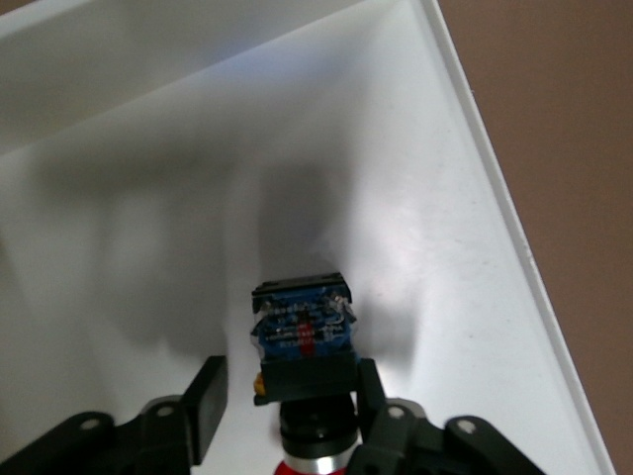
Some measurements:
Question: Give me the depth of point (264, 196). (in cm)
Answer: 17.1 cm

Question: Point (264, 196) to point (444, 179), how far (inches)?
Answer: 3.1 in

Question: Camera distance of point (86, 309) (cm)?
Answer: 17.4 cm

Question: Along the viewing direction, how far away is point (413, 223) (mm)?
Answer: 171 mm

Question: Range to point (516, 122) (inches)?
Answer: 7.4 in

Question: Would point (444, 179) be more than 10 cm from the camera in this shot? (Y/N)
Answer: Y

